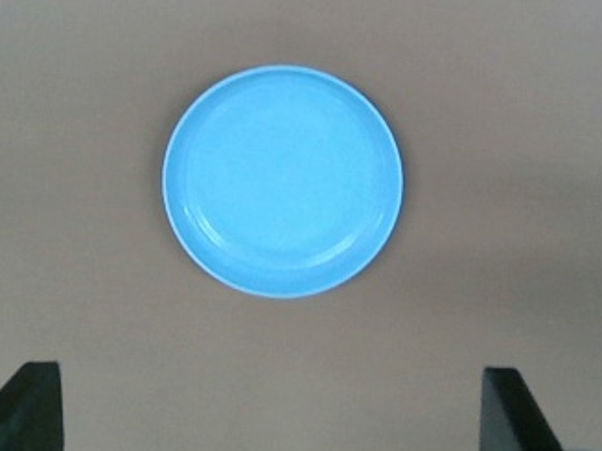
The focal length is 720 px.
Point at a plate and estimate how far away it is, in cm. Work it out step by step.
Position in the image: (286, 183)
Endpoints: (162, 181), (404, 181)
Apparent span = 404 - 162 = 242 px
Real span ≈ 20.1 cm
Depth = focal length · real span / apparent span = 720 · 20.1 / 242 = 59.8 cm
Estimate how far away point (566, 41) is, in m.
0.591
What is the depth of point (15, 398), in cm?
13.1
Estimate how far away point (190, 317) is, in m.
0.637
